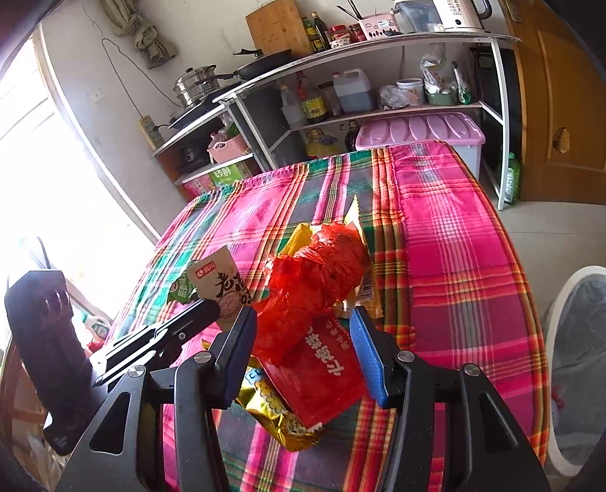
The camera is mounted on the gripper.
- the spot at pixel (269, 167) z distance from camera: 40.1 inches
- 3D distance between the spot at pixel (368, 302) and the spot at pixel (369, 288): 0.4 inches
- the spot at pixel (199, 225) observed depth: 16.5 inches
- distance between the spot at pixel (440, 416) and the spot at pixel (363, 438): 2.0 inches
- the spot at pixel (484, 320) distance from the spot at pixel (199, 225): 17.9 inches
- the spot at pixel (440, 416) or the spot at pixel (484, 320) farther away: The spot at pixel (484, 320)
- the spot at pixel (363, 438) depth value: 4.4 inches
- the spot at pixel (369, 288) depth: 6.8 inches
